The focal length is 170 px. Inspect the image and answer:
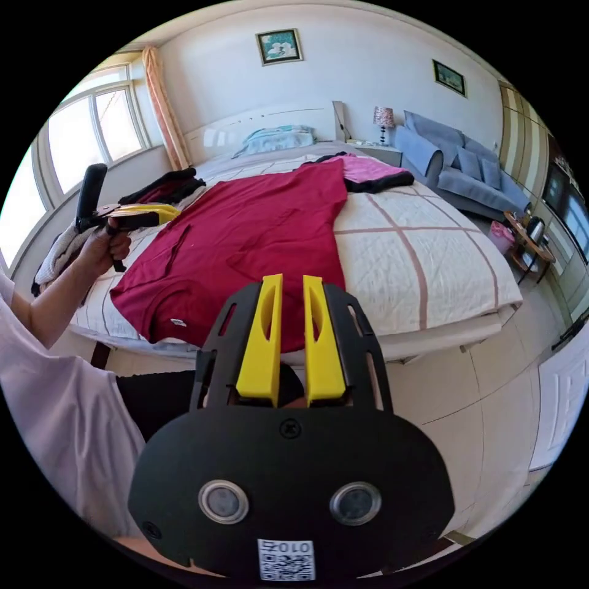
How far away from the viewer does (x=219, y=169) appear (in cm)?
100.1

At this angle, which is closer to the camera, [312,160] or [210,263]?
[210,263]

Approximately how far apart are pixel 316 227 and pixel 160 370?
1120 mm

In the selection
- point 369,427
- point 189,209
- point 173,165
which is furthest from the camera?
point 173,165

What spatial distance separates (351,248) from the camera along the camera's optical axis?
0.832 feet

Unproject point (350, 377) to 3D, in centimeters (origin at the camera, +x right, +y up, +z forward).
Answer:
(2.3, -3.1, 6.3)

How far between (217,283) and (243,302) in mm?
194

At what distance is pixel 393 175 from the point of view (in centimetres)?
38.3

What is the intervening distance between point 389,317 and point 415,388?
66.5 centimetres

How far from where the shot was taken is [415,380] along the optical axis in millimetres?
610

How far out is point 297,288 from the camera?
22.8 cm

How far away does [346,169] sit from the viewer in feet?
1.48

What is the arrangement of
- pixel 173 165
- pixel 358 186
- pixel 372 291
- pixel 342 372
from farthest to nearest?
1. pixel 173 165
2. pixel 358 186
3. pixel 372 291
4. pixel 342 372

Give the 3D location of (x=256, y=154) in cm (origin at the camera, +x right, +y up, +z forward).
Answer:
(-33.9, 129.6, 119.2)

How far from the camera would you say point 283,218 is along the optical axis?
323 mm

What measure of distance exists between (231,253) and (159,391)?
11.14 inches

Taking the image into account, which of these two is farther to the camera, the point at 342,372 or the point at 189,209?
the point at 189,209

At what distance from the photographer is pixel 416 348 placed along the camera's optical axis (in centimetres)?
26.7

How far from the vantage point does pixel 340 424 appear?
0.04 meters

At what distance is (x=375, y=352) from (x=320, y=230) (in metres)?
0.24

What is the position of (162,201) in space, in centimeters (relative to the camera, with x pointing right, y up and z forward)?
(-48.2, 36.0, 45.8)

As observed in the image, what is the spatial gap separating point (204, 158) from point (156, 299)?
2.39 meters

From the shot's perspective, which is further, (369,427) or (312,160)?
(312,160)
